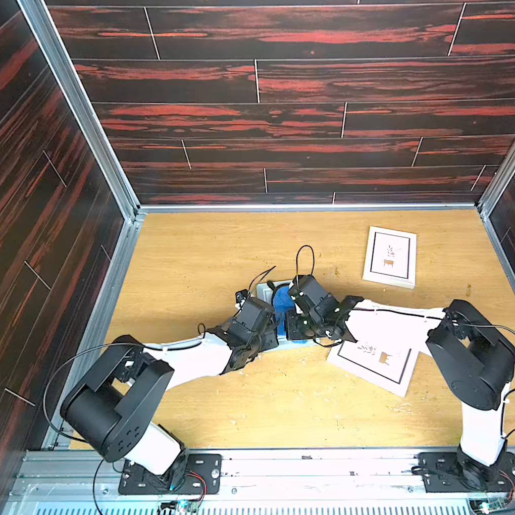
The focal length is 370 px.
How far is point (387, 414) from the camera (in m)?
0.835
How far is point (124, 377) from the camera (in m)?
0.506
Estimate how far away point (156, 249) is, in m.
1.137
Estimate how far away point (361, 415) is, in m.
0.829
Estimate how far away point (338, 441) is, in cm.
80.4
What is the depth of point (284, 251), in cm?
112.5
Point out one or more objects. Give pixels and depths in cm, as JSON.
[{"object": "white picture frame black border", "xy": [389, 259], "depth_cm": 109.1}, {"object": "aluminium front rail", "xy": [255, 480], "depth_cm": 75.0}]
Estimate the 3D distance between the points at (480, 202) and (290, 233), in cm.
65.7
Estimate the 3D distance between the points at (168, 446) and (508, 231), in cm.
109.6
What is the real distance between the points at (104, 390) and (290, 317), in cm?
43.1
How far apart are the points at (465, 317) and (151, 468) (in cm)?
55.1
